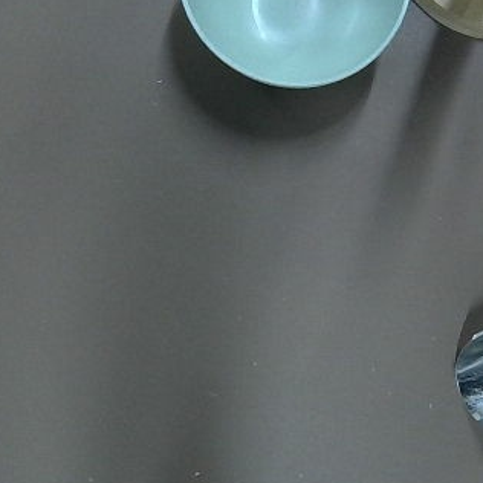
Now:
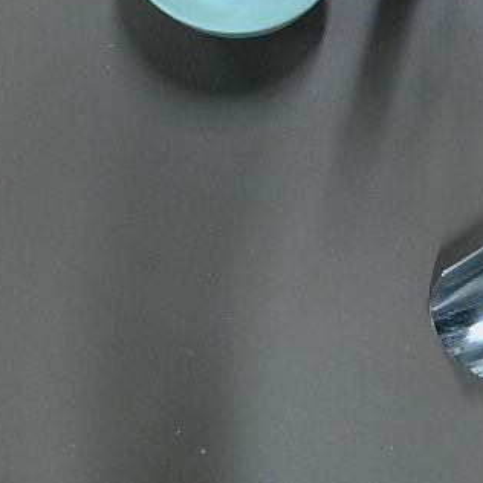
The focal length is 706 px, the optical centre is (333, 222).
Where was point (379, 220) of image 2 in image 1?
[412, 277]
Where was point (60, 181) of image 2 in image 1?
[98, 213]
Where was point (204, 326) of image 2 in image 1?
[229, 369]
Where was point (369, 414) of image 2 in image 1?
[387, 470]
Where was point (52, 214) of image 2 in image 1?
[87, 246]
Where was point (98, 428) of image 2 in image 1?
[116, 464]
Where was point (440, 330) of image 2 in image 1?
[465, 392]
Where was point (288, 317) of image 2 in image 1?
[314, 366]
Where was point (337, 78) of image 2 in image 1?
[380, 132]
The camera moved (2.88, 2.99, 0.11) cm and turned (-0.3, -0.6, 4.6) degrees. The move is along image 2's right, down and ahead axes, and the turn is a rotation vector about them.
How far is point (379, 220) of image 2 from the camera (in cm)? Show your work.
Same point in image 1: (412, 277)
Lens distortion: small
With the camera's turn undone = (412, 277) rotated by (0.3, 0.6, -4.6) degrees = (423, 267)
Shift in y = 267 − 220 = 47 px
Pixels from centre = 267 − 222 = 45 px
Depth = (focal length × move down − pixels from centre × move ahead) ÷ shift = (706 × 2.99 − 45 × 0.11) ÷ 47 = (2110.94 − 4.95) ÷ 47 = 2105.99 ÷ 47 = 44.8 cm
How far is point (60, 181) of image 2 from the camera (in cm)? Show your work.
Same point in image 1: (98, 213)
Lens distortion: small
With the camera's turn undone = (98, 213) rotated by (0.3, 0.6, -4.6) degrees = (106, 228)
Shift in y = 228 − 181 = 47 px
Pixels from centre = 228 − 222 = 6 px
Depth = (focal length × move down − pixels from centre × move ahead) ÷ shift = (706 × 2.99 − 6 × 0.11) ÷ 47 = (2110.94 − 0.66) ÷ 47 = 2110.28 ÷ 47 = 44.9 cm
